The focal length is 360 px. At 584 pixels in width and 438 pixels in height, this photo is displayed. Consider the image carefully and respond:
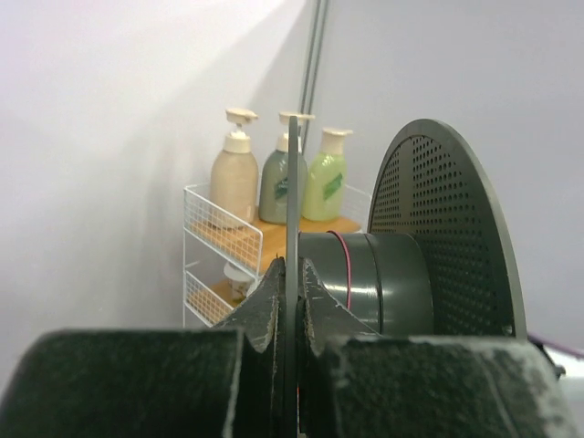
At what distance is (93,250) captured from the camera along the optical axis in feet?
2.183

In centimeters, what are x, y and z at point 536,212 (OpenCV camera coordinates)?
(50.0, -1.6, 74.3)

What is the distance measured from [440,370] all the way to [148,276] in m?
0.841

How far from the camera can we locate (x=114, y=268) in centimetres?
71.5

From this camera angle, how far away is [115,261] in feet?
2.335

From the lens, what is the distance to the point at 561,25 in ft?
2.112

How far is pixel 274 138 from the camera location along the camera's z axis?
969 millimetres

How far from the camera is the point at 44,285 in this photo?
24.21 inches

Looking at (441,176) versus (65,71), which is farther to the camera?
(65,71)

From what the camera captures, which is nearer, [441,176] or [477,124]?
[441,176]

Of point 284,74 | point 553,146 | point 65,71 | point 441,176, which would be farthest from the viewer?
point 284,74

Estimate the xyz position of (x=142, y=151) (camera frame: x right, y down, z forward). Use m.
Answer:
(-0.294, -0.129, 0.675)

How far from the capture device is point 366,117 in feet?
2.979

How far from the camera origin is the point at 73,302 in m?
0.667

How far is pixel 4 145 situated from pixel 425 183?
59.3 centimetres

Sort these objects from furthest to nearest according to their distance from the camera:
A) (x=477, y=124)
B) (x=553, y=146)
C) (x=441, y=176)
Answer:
(x=477, y=124) > (x=553, y=146) > (x=441, y=176)

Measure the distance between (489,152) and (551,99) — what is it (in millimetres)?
142

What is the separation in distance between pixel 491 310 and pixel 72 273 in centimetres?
71.7

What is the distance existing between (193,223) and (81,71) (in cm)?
29.6

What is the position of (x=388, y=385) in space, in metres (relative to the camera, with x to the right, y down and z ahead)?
(0.008, 0.015, 0.032)

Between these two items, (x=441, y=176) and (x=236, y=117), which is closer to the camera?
(x=441, y=176)

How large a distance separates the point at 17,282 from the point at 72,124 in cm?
27.3

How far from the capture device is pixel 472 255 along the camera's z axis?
126mm
